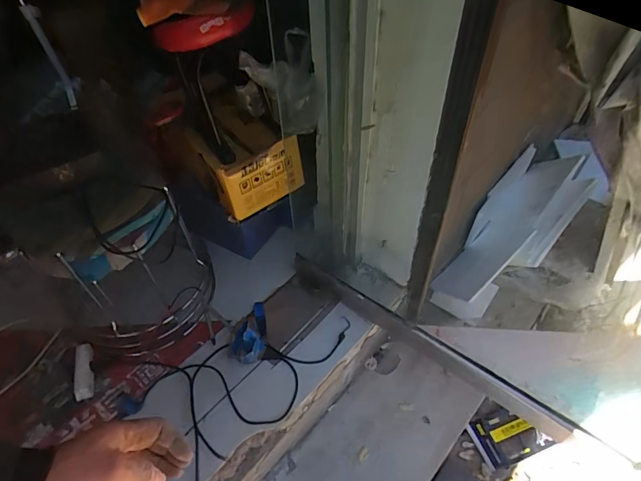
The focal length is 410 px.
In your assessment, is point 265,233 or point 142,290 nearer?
point 142,290

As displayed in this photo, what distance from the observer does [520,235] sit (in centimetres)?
116.4

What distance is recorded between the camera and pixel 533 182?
49.82 inches

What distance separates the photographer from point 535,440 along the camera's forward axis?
1.03 meters

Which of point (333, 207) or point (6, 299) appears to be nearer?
point (333, 207)

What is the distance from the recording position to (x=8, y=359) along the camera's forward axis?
3.175 feet

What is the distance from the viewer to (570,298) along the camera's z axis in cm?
110.5

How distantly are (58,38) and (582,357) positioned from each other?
1765 millimetres

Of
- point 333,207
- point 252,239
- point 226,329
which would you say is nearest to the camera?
point 226,329

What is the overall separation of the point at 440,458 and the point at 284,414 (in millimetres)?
391

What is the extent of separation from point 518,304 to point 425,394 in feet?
1.29

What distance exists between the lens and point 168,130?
3.070ft

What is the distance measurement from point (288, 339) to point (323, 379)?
12.3 centimetres

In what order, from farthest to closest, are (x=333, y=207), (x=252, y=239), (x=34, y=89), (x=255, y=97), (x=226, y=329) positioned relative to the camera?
(x=34, y=89) > (x=252, y=239) > (x=333, y=207) > (x=226, y=329) > (x=255, y=97)

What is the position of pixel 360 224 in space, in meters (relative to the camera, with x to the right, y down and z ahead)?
(0.098, -0.040, 1.027)

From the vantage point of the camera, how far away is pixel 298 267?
1084 mm

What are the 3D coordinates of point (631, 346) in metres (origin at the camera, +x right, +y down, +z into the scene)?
(0.431, 0.147, 0.575)

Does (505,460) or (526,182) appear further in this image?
(526,182)

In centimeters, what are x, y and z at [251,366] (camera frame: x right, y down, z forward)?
(-15.7, 28.6, 93.7)

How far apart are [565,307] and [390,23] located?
87.6 centimetres

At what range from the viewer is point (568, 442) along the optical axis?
1.04 metres

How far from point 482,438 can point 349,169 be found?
76.2cm

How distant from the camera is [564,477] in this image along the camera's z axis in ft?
3.28
